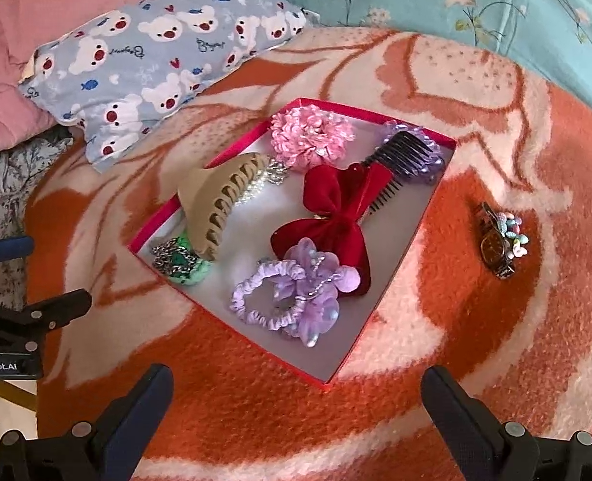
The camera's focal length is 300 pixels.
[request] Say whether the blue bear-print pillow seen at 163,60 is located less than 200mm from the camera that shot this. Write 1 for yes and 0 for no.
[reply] 0
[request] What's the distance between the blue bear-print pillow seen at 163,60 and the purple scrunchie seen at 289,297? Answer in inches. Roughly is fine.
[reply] 17in
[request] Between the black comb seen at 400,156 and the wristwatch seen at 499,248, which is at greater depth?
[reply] The black comb
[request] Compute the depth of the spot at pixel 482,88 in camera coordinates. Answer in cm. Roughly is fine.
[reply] 37cm
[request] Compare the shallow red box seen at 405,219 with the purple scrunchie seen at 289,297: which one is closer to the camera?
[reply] The purple scrunchie
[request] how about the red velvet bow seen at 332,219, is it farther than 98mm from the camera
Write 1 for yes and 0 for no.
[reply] 1
